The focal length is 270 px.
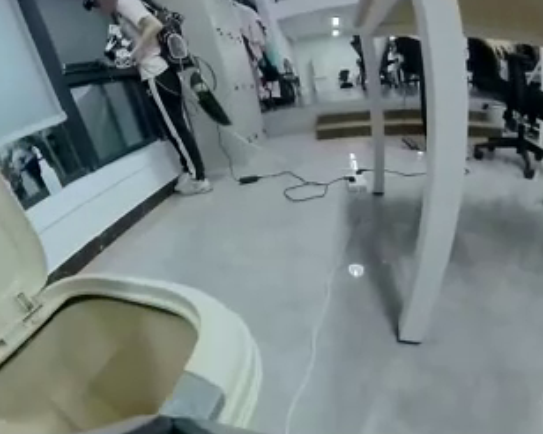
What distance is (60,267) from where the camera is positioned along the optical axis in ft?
3.229

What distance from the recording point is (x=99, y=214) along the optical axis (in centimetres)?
126.5

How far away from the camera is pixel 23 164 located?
1.130 m

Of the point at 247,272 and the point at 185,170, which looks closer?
the point at 247,272

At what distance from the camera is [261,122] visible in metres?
2.733

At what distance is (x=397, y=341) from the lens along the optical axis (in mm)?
577

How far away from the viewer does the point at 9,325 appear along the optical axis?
6.81 inches

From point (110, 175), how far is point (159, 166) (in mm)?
459

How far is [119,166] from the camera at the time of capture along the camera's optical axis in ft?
5.018

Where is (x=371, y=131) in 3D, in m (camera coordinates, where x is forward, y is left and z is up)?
(2.437, -0.867, 0.741)

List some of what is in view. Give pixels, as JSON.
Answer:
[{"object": "cream trash bin", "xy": [208, 321]}]

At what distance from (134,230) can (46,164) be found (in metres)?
0.642

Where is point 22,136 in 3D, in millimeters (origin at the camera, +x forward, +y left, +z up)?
(1098, 1326, 564)

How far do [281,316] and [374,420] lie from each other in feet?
1.115

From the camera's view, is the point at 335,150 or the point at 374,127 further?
the point at 335,150

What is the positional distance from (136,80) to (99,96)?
468 mm

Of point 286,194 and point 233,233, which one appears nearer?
point 233,233

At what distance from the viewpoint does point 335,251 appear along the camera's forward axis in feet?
3.079
